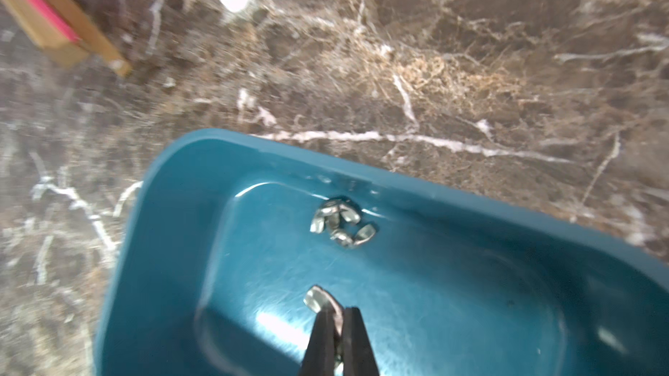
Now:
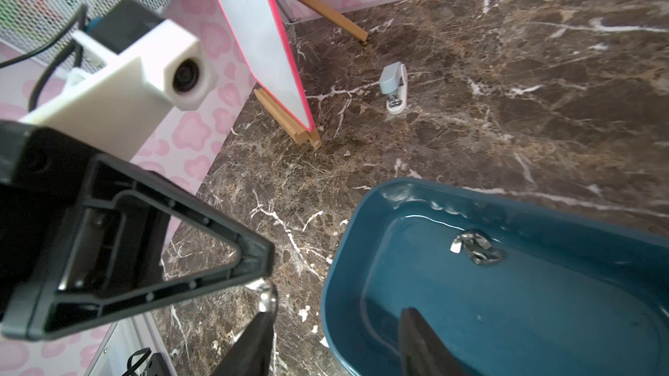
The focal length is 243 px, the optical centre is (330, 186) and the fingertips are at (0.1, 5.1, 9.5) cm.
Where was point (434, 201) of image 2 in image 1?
[276, 164]
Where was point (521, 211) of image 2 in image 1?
[386, 186]
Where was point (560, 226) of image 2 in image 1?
[435, 203]
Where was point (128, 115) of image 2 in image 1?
out of view
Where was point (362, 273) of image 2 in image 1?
[197, 276]
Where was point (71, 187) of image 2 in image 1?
out of view
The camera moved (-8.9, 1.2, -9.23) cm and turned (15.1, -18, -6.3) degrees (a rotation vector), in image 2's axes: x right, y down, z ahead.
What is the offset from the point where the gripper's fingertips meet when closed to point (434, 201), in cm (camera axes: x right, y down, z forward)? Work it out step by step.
In image 1: (276, 164)
Lens distortion: small
Without the rotation = (276, 164) rotated by (-15.1, 18, 6.3) degrees = (353, 227)
Shift in x = 353 − 434 = -81 px
Pixels from centre = 353 − 330 = 23 px
Depth = (focal length × move right − pixels from centre × move ahead) ÷ shift = (243 × (-8.9) − 23 × (-9.23)) ÷ (-81) = (-2162.7 − (-212.29)) ÷ (-81) = -1950.41 ÷ (-81) = 24.1 cm
Right of the camera = (x − centre x) × depth ÷ focal length = (434 − 330) × 24.1 ÷ 243 = 10.3 cm
Down from the camera = (y − centre y) × depth ÷ focal length = (201 − 186) × 24.1 ÷ 243 = 1.5 cm
Offset = (right, down, depth) − fingertips = (10.3, 1.5, 24.1) − (0.1, 5.1, 9.5) = (10.2, -3.6, 14.6) cm
Is that point where the fingertips would close? no
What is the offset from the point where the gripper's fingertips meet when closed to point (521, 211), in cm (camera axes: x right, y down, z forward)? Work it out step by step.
In image 1: (386, 186)
Lens distortion: small
Without the rotation = (386, 186) rotated by (-15.1, 18, 6.3) degrees = (476, 269)
Shift in y = 269 − 211 = 58 px
Pixels from centre = 269 − 186 = 83 px
Depth = (focal length × move down − pixels from centre × move ahead) ÷ shift = (243 × 1.2 − 83 × (-9.23)) ÷ 58 = (291.6 − (-766.09)) ÷ 58 = 1057.69 ÷ 58 = 18.2 cm
Right of the camera = (x − centre x) × depth ÷ focal length = (521 − 330) × 18.2 ÷ 243 = 14.3 cm
Down from the camera = (y − centre y) × depth ÷ focal length = (211 − 186) × 18.2 ÷ 243 = 1.9 cm
Offset = (right, down, depth) − fingertips = (14.3, 1.9, 18.2) − (0.1, 5.1, 9.5) = (14.2, -3.2, 8.7) cm
Is that point where the fingertips would close? no
